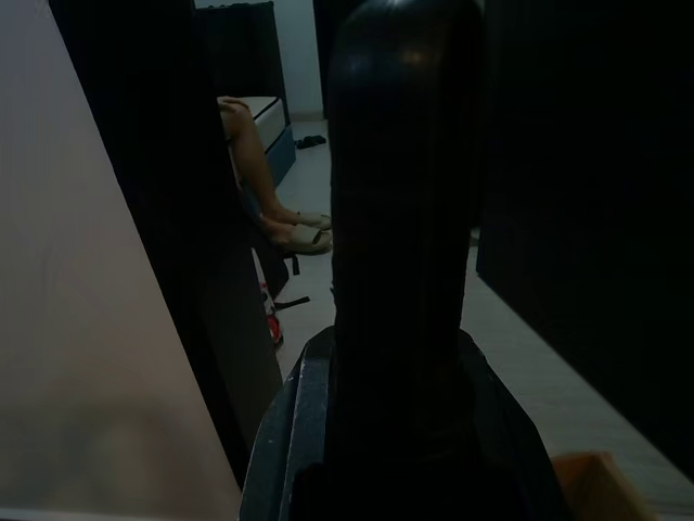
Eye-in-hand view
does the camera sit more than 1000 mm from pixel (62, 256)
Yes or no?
no
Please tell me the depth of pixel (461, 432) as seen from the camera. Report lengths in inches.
2.6 in
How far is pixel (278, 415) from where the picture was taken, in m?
0.071 m
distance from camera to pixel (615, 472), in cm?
60.8 cm
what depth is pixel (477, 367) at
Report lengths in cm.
7.8 cm
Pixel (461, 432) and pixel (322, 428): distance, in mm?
21 mm
